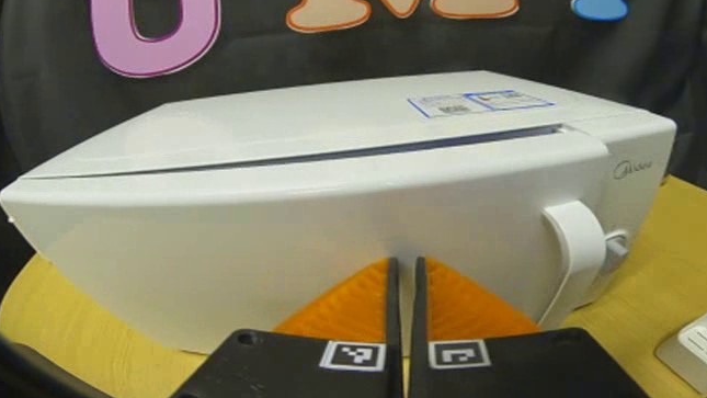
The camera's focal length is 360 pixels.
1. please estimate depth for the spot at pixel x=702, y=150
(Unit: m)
0.503m
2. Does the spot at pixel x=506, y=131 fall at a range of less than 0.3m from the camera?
yes
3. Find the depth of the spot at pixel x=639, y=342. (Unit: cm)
20.4cm
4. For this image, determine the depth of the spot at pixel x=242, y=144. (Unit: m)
0.170m
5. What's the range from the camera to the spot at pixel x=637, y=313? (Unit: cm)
23.4cm
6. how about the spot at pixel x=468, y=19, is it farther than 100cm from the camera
no
